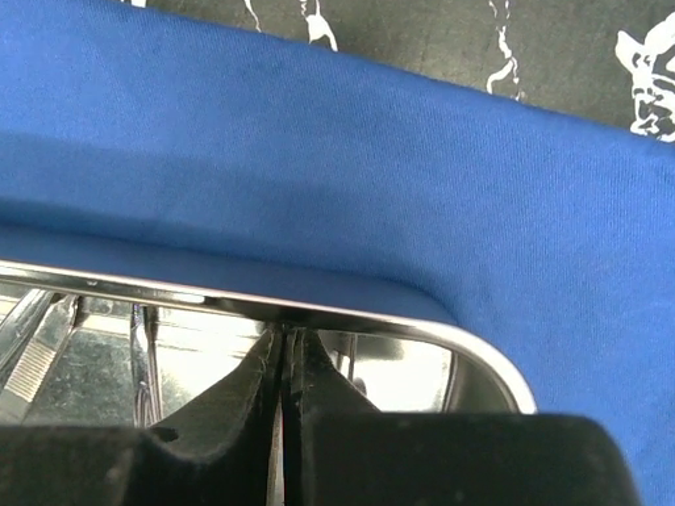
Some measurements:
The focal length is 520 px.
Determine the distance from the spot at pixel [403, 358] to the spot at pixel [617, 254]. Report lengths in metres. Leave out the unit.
0.064

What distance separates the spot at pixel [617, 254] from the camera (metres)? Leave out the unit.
0.140

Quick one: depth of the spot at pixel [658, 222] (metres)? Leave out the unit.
0.136

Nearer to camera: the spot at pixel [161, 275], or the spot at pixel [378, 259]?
spot at pixel [161, 275]

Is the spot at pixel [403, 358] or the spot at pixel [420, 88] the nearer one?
spot at pixel [420, 88]

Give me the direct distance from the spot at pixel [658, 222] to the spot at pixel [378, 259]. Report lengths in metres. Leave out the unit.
0.072

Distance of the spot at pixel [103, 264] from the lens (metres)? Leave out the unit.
0.112

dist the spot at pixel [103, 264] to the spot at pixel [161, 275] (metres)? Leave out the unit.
0.014

